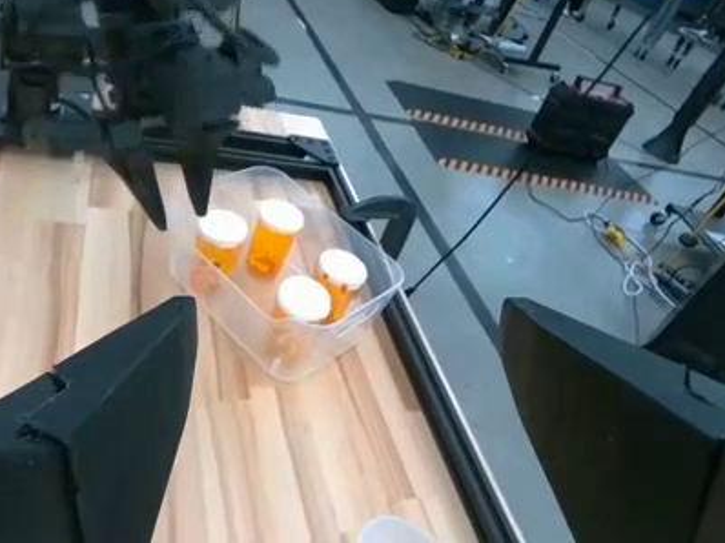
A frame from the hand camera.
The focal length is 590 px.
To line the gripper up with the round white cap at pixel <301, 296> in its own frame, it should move 0.010 m left and 0.179 m down.
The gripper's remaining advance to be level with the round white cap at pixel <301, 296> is 0.343 m.
